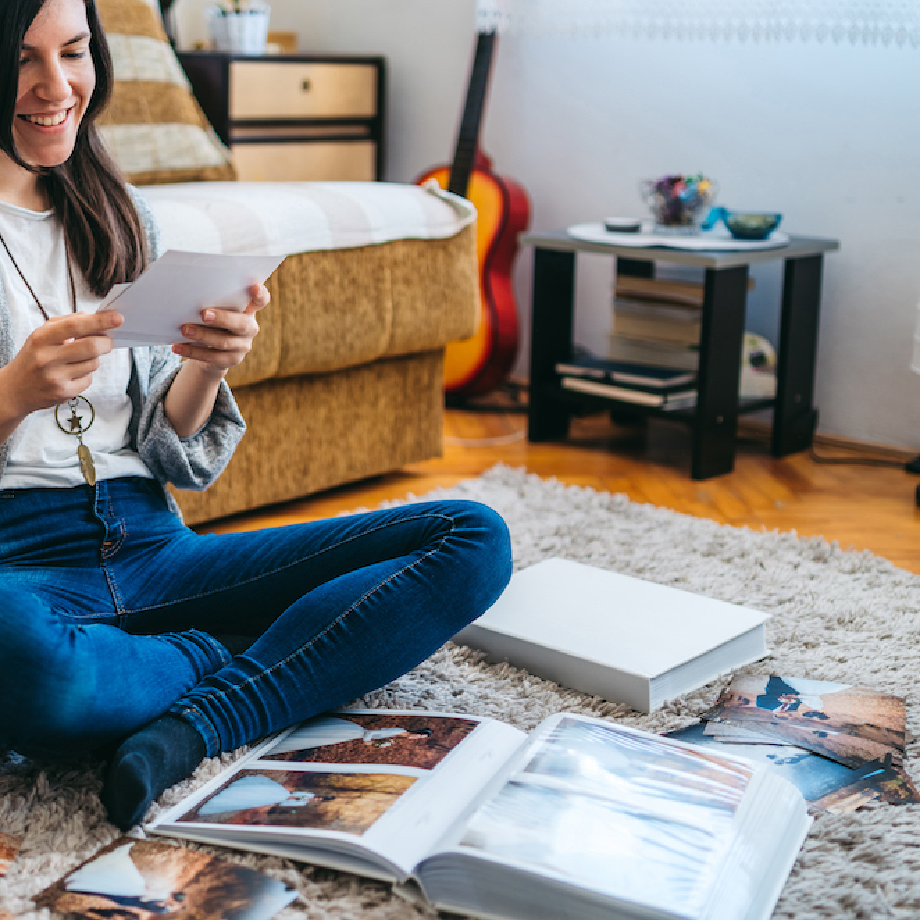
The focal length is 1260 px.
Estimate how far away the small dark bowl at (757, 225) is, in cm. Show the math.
Opposite edges: (725, 222), (779, 223)
Actual span ≈ 9.8 cm
Span in the image = √((779 - 725)² + (223 - 222)²) = 54 px
Distance from the camera = focal length × actual span / span in the image = 1260 × 9.8 / 54 = 228.7 cm
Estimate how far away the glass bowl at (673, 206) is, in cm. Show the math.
Opposite edges: (639, 188), (716, 188)
Actual span ≈ 14.5 cm
Span in the image = 716 - 639 = 77 px
Distance from the camera = focal length × actual span / span in the image = 1260 × 14.5 / 77 = 237.3 cm
